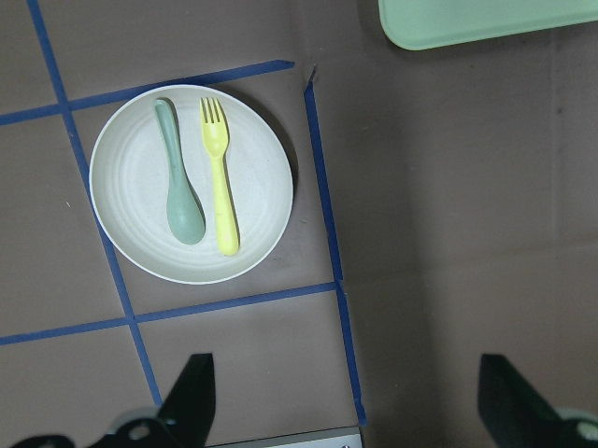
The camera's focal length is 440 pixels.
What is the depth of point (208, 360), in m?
0.132
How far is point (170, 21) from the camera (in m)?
0.413
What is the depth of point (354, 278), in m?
0.491
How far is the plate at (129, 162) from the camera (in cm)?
42.9
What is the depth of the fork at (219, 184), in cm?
44.8
